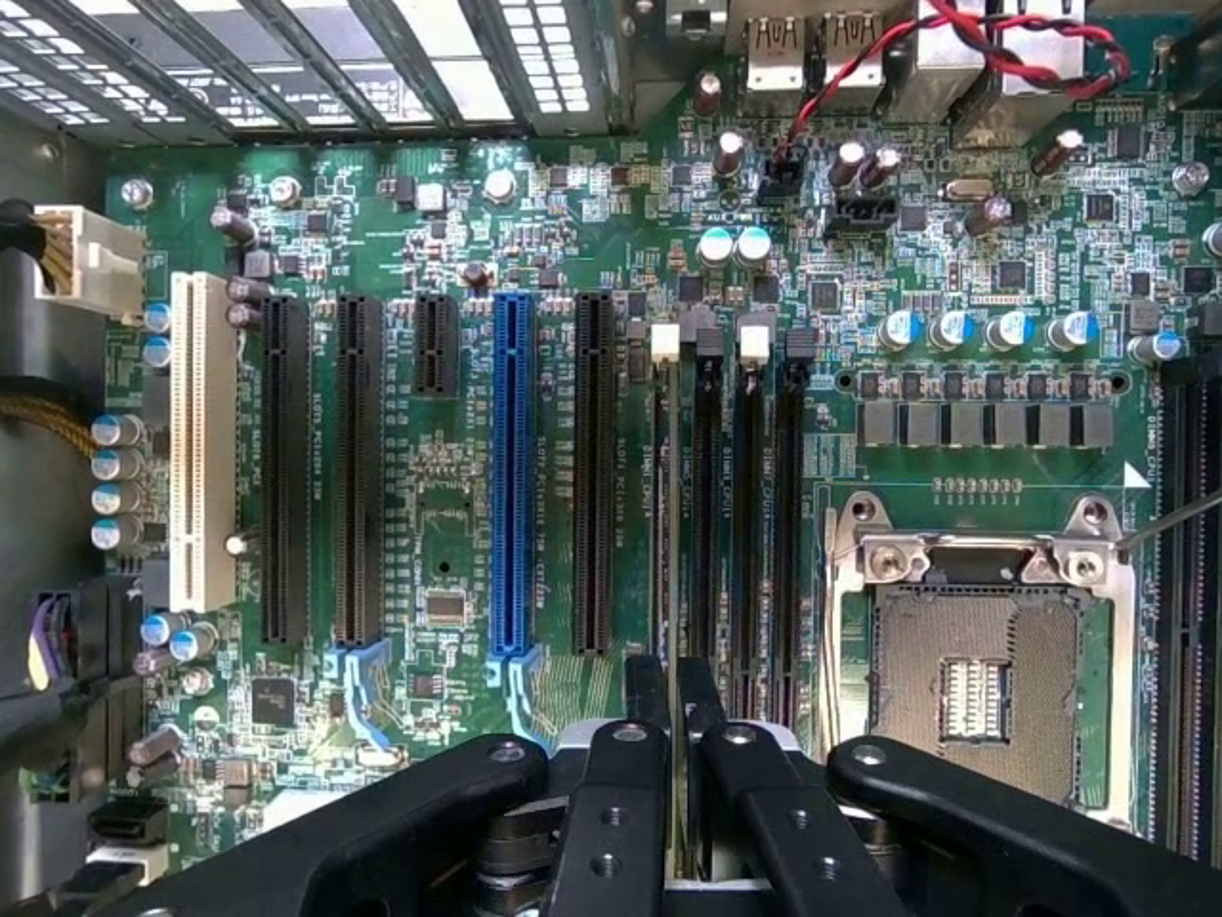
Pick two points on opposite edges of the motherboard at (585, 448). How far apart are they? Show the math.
Actual size ≈ 27.2 cm
Edges: (101, 467), (1160, 427)
Size in the image = √((1160 − 101)² + (467 − 427)²) = 1060 px
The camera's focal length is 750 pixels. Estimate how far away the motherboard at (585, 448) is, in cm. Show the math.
Depth = focal length × actual size / size in the image = 750 × 27.2 / 1060 = 19.2 cm
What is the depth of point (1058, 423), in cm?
18.2
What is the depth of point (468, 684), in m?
0.199
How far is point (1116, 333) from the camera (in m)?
0.185
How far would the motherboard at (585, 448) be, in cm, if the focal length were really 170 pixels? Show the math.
Depth = focal length × actual size / size in the image = 170 × 27.2 / 1060 = 4.4 cm
